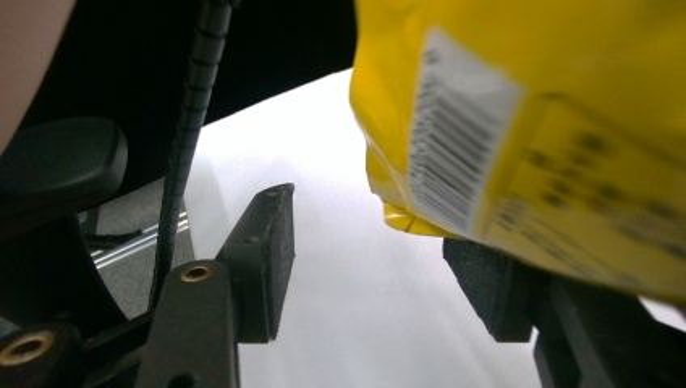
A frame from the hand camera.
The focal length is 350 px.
real distance point (445, 282) to point (277, 167): 6.7 inches.
point (381, 346) camera range: 7.6 inches.
point (361, 160) distance from point (416, 262): 4.1 inches.
point (445, 282) range from camera: 8.2 inches.
